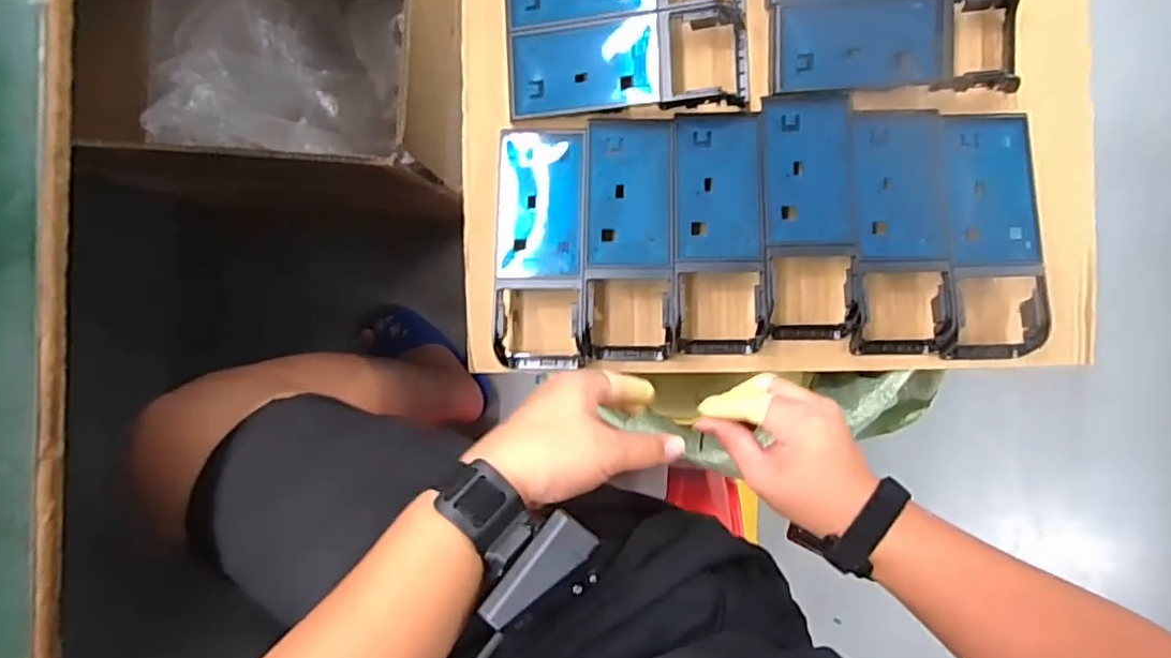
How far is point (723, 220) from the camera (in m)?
0.553
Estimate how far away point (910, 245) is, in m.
0.547
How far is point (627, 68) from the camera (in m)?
0.557
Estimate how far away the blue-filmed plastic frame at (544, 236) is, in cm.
57.7
